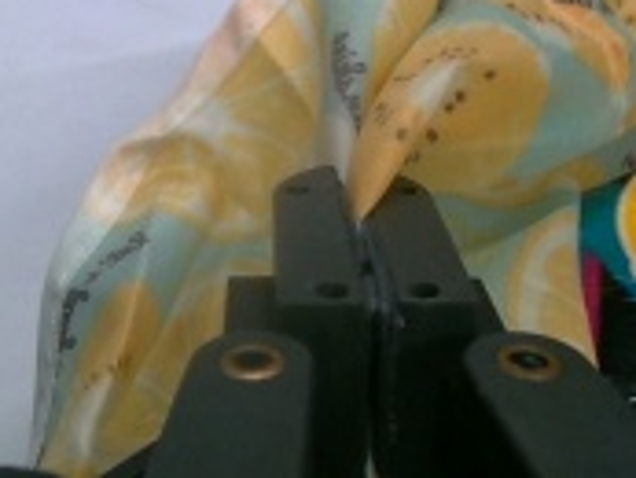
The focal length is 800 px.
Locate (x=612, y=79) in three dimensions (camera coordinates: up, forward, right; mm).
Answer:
(28, 142, 52)

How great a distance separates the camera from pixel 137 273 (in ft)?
0.370

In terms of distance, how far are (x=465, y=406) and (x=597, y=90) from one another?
0.273ft

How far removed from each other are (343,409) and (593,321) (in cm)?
5.3

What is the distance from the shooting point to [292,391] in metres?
0.068

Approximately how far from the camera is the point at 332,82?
0.131 metres

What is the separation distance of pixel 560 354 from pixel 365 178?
41mm

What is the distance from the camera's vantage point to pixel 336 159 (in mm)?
124

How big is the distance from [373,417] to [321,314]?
13 millimetres

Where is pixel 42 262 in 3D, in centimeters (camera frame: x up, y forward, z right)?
(-0.6, 19.9, -7.0)

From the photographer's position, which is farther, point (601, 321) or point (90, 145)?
point (90, 145)

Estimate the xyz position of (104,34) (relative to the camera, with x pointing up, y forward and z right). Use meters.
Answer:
(0.068, 0.259, -0.071)

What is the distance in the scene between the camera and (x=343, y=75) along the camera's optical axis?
0.128 meters

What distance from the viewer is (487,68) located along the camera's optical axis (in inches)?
4.66

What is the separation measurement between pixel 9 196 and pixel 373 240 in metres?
0.146

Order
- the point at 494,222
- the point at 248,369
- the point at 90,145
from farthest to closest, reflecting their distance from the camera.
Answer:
1. the point at 90,145
2. the point at 494,222
3. the point at 248,369

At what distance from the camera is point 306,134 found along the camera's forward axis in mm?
133

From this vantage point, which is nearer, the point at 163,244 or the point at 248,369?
the point at 248,369

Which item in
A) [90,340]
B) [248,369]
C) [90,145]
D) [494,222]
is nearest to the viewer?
[248,369]

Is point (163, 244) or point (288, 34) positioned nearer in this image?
point (163, 244)

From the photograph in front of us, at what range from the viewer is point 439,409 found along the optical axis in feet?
0.264

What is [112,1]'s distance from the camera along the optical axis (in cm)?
27.0

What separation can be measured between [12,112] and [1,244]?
0.049m
